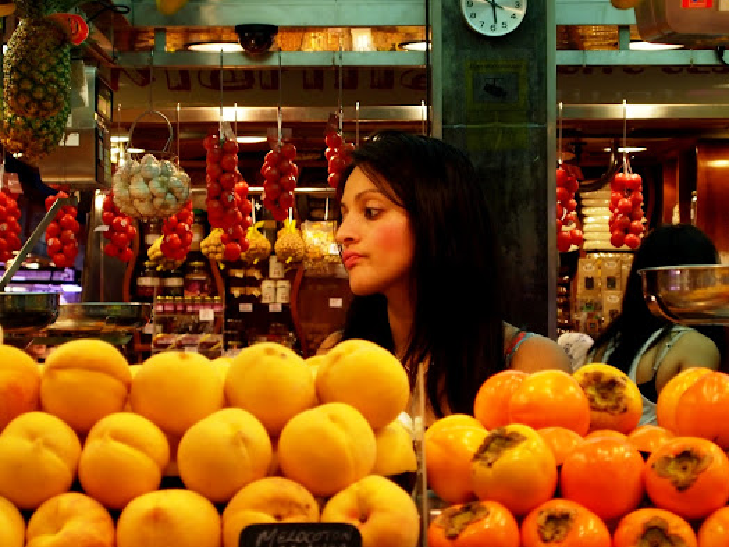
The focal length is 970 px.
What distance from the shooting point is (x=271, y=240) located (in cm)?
885

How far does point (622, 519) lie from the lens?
1.23m

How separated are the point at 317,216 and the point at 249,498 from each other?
25.9 ft

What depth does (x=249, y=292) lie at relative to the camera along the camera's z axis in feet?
28.3

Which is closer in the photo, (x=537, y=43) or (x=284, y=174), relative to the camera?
(x=537, y=43)

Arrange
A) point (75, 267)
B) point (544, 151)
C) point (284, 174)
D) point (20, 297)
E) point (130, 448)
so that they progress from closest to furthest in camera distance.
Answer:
point (130, 448) < point (20, 297) < point (544, 151) < point (284, 174) < point (75, 267)

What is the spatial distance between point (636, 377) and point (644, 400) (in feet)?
1.34

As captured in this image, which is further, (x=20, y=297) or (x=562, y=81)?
(x=562, y=81)

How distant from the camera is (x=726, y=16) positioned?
2.48 m

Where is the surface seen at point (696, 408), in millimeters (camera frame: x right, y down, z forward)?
(461, 188, 1358)

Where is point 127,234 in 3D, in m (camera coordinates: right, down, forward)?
(-1.72, -0.28, 7.03)

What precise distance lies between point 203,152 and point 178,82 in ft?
6.14

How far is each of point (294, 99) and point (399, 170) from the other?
491 centimetres

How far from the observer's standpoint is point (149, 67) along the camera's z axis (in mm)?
6444

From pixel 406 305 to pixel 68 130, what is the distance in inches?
140

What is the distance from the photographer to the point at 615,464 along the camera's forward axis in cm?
123

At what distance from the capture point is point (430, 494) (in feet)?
4.57

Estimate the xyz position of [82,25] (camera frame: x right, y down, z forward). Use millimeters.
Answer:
(-1138, -1000, 3912)

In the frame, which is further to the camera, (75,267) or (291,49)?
(75,267)

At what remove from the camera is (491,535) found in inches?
45.5

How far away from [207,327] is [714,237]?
4435 millimetres

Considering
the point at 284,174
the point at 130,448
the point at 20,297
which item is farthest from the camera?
the point at 284,174

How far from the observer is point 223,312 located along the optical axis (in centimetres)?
870
